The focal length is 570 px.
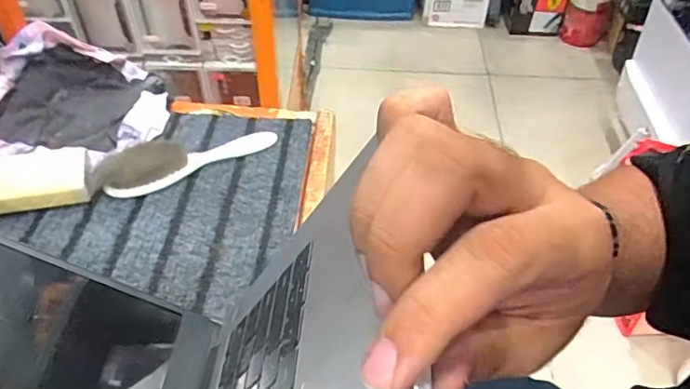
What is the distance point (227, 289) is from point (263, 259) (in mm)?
36

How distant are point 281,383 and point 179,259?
0.690ft

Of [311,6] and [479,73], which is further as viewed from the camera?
[311,6]

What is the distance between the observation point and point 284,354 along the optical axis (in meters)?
0.241

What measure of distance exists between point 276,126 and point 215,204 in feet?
0.351

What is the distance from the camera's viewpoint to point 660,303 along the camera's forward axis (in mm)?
368

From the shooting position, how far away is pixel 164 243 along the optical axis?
1.396ft

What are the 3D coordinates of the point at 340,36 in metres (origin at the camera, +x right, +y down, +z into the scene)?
(-0.017, -0.627, 2.259)

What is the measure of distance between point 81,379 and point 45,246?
0.397 feet

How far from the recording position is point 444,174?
0.150 m

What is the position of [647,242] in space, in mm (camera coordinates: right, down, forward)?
(179, 28, 336)

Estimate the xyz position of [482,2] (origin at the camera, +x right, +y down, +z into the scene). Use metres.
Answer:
(0.529, -0.740, 2.190)

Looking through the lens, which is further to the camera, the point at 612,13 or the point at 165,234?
the point at 612,13

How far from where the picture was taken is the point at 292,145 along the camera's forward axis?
507 millimetres

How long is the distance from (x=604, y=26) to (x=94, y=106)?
2.041 metres

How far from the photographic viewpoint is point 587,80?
2.055 m

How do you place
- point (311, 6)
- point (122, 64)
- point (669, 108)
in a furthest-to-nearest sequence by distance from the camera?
point (311, 6), point (669, 108), point (122, 64)

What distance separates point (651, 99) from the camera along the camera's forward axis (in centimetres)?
158.9

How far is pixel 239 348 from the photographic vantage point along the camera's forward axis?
304 mm

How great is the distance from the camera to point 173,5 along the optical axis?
0.974 m

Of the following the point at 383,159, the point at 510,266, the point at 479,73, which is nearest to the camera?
the point at 510,266

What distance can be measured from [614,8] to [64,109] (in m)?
2.021

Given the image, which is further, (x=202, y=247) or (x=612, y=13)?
(x=612, y=13)
